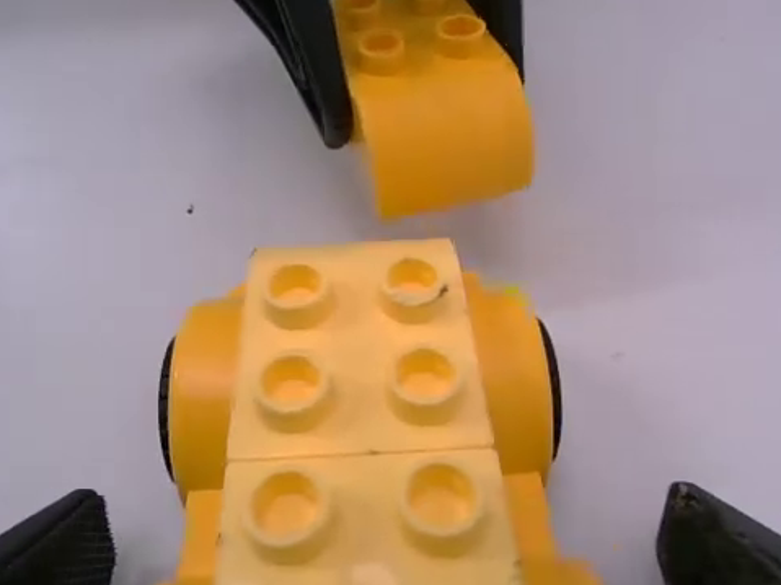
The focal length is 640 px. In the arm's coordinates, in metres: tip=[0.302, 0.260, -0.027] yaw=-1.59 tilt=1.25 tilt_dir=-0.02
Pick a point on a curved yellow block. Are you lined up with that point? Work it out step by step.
Curved yellow block: pixel (441, 132)
Spot straight below the gripper: (381, 522)
Gap right in the picture ≈ 0.012 m
Gap up in the picture ≈ 0.061 m
Picture right, in the arm's axes = (cos(yaw), sin(yaw)) = (cos(-1.59), sin(-1.59)) = (-0.019, -1.000)
Picture up, in the arm's axes = (-sin(yaw), cos(yaw)) = (1.000, -0.019)
Move = gap right · picture right + gap up · picture up = 0.012 · (-0.019, -1.000) + 0.061 · (1.000, -0.019) = (0.061, -0.013) m
New position = tip + move = (0.302, 0.260) + (0.061, -0.013) = (0.363, 0.247) m
Distance to move = √(0.061² + (-0.013)²) = 0.062 m
Lined up (within 0.02 m)? 0.062 ≥ 0.02, so no
